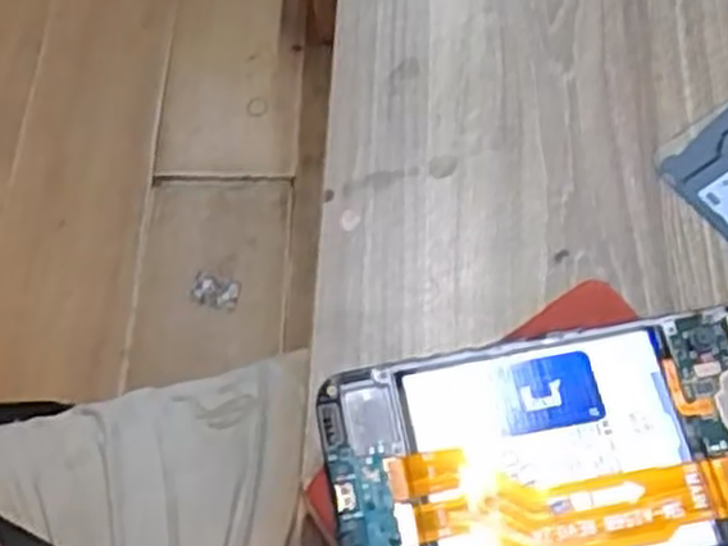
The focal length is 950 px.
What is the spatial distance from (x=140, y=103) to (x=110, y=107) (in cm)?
4.7

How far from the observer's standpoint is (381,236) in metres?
0.36

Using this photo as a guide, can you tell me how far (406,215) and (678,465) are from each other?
0.14 meters

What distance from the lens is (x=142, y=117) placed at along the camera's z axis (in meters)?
1.24

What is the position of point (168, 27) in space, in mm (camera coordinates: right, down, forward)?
(-264, -332, 1260)

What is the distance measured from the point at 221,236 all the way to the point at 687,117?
862 millimetres

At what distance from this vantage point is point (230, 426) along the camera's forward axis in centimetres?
48.8

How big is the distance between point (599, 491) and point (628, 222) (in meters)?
0.12

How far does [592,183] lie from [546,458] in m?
0.13

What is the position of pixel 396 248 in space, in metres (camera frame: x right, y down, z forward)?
(0.012, -0.009, 0.352)

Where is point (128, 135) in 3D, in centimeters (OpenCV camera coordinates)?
(-31.1, -18.2, 123.5)

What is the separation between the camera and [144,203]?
1.19 meters

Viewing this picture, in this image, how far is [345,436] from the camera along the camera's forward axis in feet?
0.91

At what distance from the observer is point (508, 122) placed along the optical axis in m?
0.38

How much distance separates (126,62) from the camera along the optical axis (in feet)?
4.18

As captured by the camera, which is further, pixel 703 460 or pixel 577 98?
pixel 577 98

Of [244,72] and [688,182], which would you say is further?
[244,72]

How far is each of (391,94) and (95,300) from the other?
2.625 feet

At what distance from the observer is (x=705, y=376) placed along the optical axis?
0.28 m

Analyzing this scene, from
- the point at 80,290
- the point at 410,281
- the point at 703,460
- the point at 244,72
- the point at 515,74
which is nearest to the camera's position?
the point at 703,460

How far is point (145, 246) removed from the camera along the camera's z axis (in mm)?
1194

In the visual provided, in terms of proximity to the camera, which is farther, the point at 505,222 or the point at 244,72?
the point at 244,72

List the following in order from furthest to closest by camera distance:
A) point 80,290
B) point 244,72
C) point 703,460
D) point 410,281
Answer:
point 244,72
point 80,290
point 410,281
point 703,460
